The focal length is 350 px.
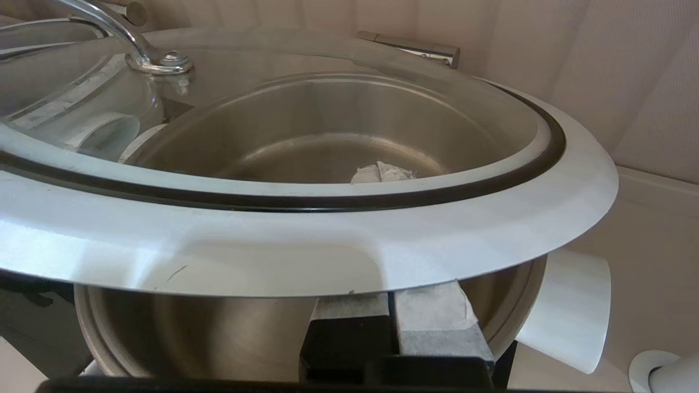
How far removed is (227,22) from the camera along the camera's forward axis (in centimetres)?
52.5

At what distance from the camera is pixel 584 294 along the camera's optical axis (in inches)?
7.31

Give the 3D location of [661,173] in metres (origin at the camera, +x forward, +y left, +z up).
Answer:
(0.348, -0.312, 0.024)

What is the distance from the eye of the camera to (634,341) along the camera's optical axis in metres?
0.27

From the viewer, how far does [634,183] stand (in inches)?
14.07

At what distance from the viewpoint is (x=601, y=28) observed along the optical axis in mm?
292

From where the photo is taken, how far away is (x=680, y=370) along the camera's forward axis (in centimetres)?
23.2

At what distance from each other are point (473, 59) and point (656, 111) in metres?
0.17

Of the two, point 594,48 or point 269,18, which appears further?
point 269,18

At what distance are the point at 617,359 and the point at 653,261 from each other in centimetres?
11.5

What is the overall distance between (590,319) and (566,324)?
11 mm

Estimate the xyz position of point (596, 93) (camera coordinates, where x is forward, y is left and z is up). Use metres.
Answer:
(0.326, -0.231, 0.099)

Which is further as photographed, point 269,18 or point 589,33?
point 269,18

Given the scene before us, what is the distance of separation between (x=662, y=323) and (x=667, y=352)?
0.090 ft

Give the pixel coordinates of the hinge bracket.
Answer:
(414, 48)

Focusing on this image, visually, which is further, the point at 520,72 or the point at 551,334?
the point at 520,72

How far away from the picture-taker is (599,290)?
0.18 meters

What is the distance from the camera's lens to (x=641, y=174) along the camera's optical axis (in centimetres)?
35.5
